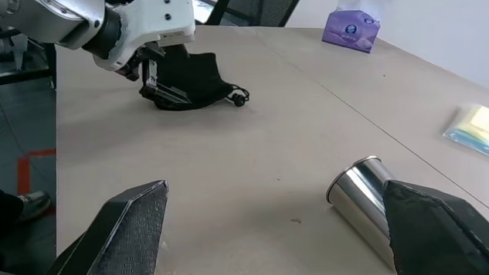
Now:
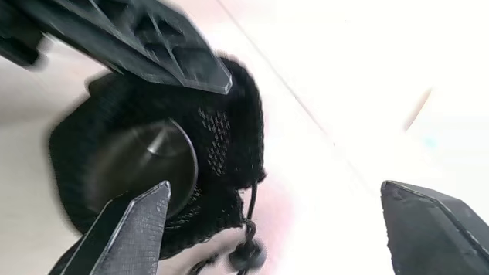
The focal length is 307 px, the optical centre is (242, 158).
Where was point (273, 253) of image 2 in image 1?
hidden
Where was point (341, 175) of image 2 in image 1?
[395, 143]
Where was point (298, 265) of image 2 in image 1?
hidden
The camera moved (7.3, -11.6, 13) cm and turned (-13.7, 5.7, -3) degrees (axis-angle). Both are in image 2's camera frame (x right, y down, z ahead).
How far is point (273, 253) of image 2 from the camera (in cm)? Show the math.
In image 1: hidden, so can't triangulate
Depth ≈ 19.4 cm
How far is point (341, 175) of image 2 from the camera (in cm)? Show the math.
In image 1: (395, 143)
Lens distortion: small
Corrected for the turn = (395, 143) rotated by (13.7, -5.7, 3) degrees = (366, 77)
Disparity in y = 77 - 175 = -98 px
Pixels from centre = 77 - 158 = -81 px
Depth = (focal length · move down - pixels from centre · move ahead) / disparity = (307 · (-11.6) - (-81) · 13) / (-98) = (-3561.2 - (-1053)) / (-98) = -2508.2 / (-98) = 25.6 cm
